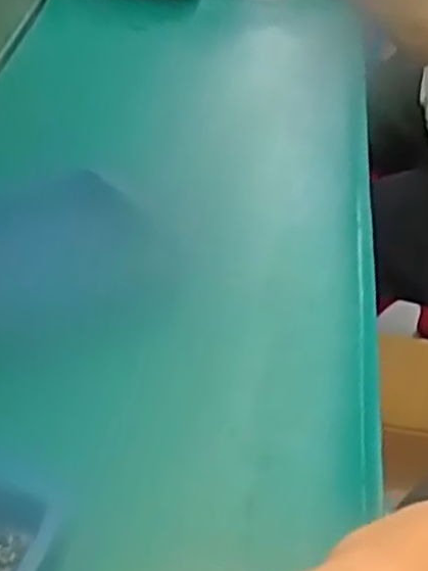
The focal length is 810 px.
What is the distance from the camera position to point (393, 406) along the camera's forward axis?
3.708 ft

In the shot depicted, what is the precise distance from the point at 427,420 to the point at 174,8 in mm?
643

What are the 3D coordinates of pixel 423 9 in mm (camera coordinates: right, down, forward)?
(195, -254, 817)

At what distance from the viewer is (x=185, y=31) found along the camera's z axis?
78.0cm

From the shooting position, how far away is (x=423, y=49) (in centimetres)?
86.1

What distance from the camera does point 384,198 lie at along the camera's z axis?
1103 mm

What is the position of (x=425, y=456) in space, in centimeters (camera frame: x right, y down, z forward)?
(29.9, 24.2, 114.5)

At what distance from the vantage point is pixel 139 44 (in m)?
0.75

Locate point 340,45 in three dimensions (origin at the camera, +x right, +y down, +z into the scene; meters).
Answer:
(0.108, -0.204, 0.746)

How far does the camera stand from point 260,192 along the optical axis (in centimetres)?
62.4

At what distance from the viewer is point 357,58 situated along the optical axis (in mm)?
729

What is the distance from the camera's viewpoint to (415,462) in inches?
45.10

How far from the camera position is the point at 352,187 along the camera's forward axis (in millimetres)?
575

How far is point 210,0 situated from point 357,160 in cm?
32.8
